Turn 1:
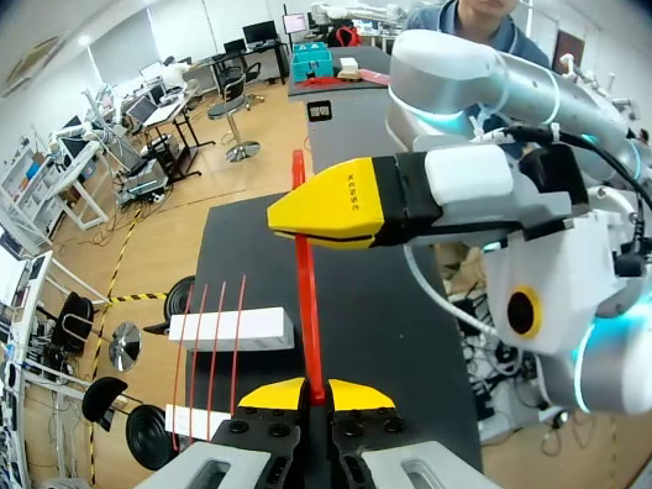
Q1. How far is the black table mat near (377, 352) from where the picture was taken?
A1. About 54.9 centimeters.

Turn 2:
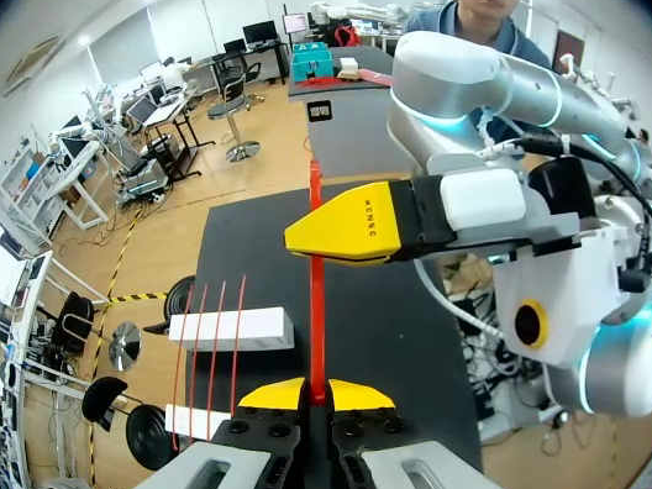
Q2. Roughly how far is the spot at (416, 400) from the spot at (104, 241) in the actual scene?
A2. About 302.6 centimeters.

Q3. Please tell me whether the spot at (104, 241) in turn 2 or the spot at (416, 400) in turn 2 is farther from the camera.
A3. The spot at (104, 241) in turn 2.

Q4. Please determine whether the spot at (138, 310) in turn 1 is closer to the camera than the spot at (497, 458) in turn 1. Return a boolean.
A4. False

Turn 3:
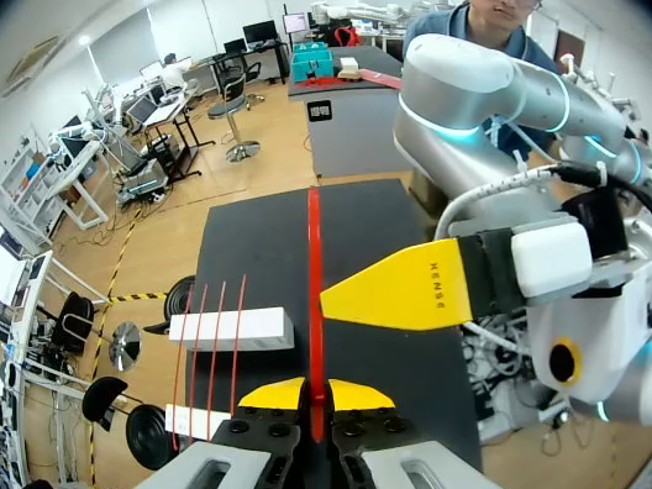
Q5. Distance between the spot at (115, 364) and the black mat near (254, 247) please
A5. About 162.0 centimeters.

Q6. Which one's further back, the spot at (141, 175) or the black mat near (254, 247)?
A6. The spot at (141, 175).

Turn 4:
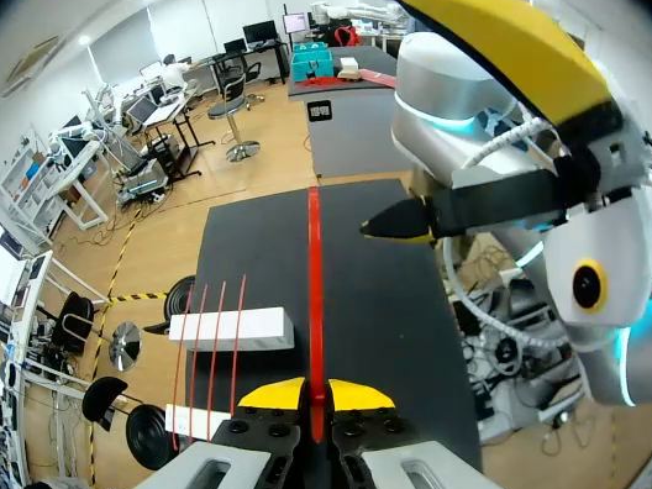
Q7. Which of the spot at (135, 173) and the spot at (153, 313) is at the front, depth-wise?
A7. The spot at (153, 313).

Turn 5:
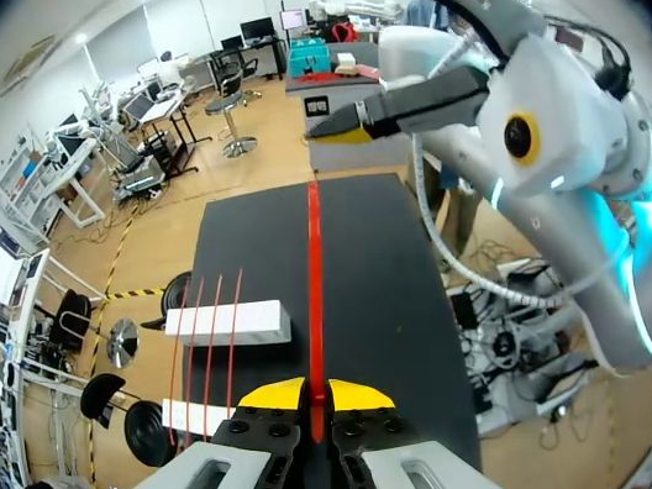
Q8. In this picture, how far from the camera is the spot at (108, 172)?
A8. About 254.1 centimeters.

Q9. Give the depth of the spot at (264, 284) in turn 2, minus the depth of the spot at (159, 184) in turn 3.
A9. -153.6 centimeters.

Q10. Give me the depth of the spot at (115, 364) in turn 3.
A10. About 126.7 centimeters.

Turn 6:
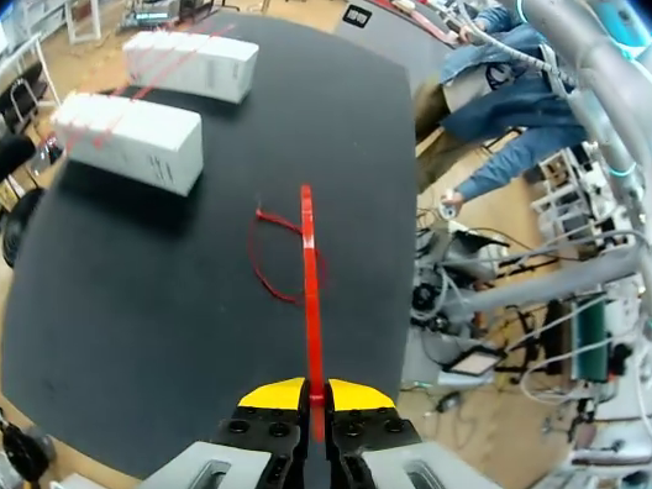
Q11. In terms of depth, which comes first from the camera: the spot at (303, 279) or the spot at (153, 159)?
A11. The spot at (153, 159).

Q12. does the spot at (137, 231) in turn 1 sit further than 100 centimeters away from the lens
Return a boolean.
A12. True

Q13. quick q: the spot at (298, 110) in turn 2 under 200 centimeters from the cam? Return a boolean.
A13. False

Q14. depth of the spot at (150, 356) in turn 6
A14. About 25.3 centimeters.

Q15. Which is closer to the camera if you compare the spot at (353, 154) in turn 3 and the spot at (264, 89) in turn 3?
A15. The spot at (353, 154) in turn 3.

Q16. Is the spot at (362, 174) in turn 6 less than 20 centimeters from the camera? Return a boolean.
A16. False

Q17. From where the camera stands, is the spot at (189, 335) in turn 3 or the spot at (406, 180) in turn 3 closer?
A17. The spot at (189, 335) in turn 3.

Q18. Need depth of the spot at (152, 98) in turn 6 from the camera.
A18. About 37.7 centimeters.

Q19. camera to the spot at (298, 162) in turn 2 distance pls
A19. About 230.1 centimeters.

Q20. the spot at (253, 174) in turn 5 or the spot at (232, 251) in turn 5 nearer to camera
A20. The spot at (232, 251) in turn 5.

